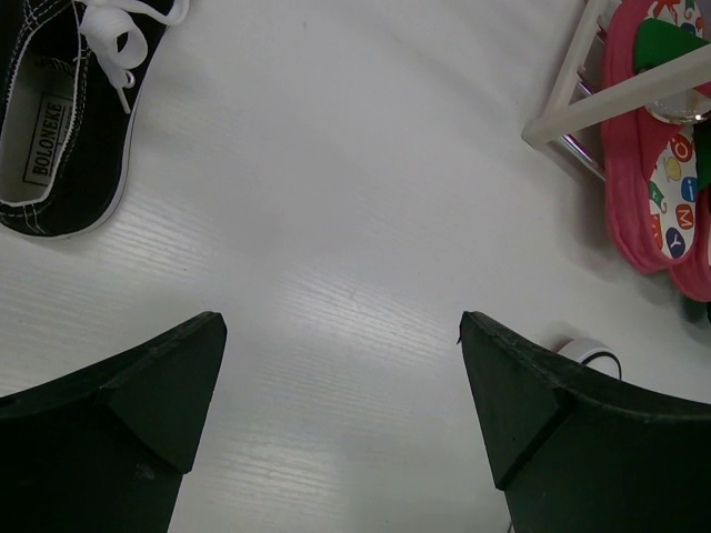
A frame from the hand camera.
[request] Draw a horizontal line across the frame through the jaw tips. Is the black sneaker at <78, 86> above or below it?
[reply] above
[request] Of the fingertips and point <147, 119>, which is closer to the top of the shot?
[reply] point <147, 119>
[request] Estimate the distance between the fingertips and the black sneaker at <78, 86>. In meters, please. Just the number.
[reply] 0.157
